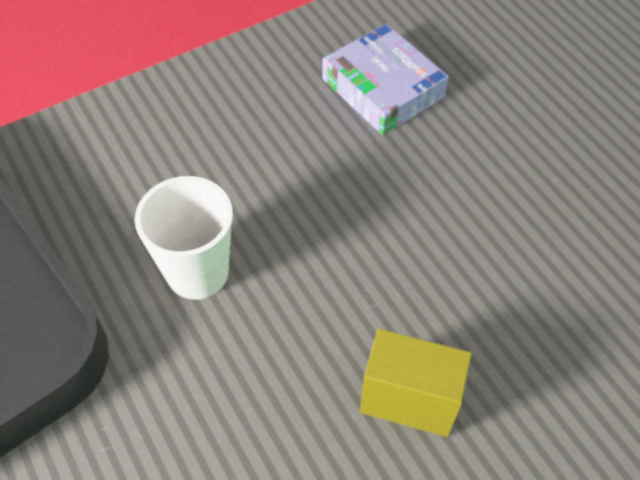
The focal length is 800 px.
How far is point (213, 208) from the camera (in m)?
0.603
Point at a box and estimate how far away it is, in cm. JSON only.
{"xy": [414, 382], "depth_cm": 51.9}
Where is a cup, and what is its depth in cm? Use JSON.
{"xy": [186, 228], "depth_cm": 62.7}
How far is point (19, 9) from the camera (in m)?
2.158
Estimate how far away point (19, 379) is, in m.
0.586
